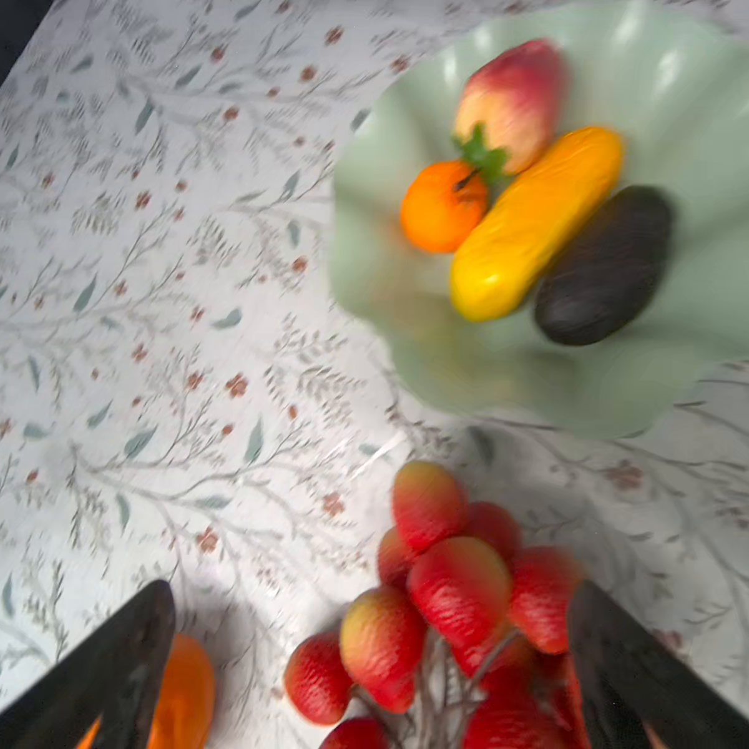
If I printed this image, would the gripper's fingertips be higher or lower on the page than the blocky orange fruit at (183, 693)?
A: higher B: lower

A

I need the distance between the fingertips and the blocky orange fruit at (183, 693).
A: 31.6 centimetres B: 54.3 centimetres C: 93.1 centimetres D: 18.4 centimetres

D

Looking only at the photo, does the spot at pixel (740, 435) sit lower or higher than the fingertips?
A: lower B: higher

B

